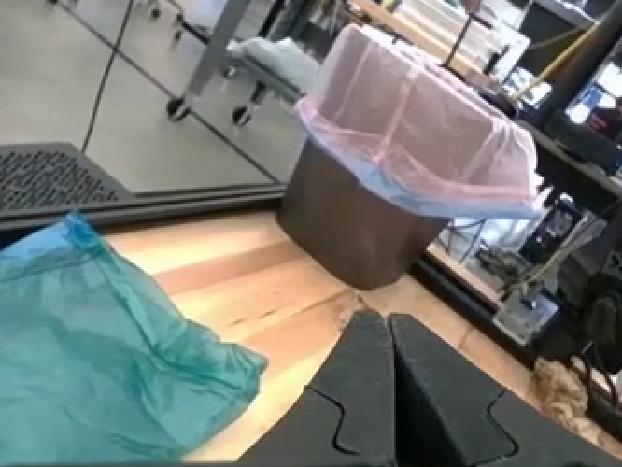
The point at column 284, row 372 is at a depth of 49.8cm.
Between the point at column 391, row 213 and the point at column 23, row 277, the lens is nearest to the point at column 23, row 277.
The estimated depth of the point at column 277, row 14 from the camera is 403.5cm.
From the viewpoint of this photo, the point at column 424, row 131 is 59.1cm away.
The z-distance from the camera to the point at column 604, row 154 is 118.8cm.
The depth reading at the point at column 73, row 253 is 43.2cm.
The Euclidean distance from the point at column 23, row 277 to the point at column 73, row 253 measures 4.2cm.
